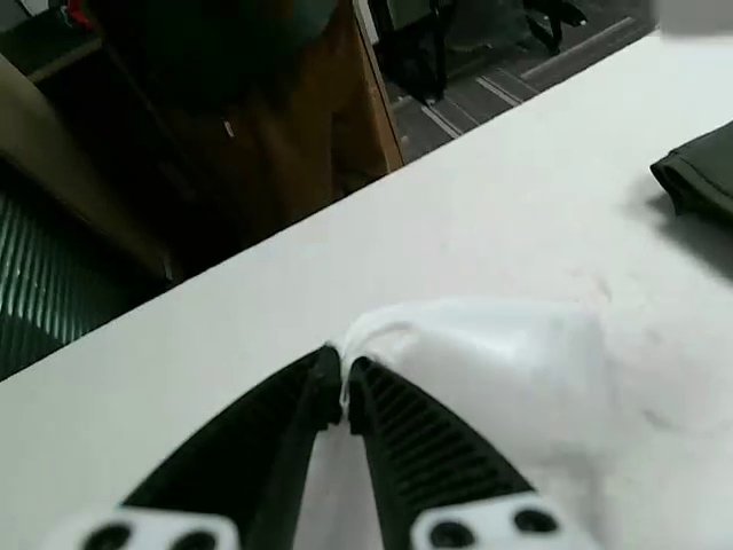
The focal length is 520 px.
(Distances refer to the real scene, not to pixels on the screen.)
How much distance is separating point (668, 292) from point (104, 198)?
1.821 m

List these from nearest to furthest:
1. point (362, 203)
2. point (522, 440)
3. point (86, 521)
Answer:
1. point (86, 521)
2. point (522, 440)
3. point (362, 203)

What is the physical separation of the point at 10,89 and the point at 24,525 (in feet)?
5.125

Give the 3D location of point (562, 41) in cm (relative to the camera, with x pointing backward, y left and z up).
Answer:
(-227.5, -85.5, 101.9)

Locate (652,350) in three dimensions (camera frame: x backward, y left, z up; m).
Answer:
(-0.366, -0.200, -0.053)

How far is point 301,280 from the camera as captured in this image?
51.0cm

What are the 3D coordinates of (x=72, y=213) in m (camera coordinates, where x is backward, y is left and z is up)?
(-1.537, 0.872, 0.181)

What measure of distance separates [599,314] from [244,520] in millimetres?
370

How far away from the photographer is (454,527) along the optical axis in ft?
0.240

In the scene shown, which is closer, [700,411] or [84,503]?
[700,411]

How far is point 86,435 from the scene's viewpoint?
0.481 metres

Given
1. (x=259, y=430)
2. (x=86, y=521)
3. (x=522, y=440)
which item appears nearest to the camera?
(x=86, y=521)

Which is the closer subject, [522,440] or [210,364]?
[522,440]

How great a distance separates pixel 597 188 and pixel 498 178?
0.294 feet

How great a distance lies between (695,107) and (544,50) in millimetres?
2037

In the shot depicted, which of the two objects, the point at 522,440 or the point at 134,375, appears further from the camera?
the point at 134,375

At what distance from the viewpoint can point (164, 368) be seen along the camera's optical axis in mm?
499

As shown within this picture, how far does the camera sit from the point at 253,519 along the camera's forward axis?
78 millimetres

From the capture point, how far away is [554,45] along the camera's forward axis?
7.451 feet

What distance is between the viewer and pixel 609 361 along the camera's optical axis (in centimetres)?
37.0

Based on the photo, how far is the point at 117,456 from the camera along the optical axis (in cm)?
45.6

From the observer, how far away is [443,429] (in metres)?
0.100

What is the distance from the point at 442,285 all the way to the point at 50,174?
4.916 feet
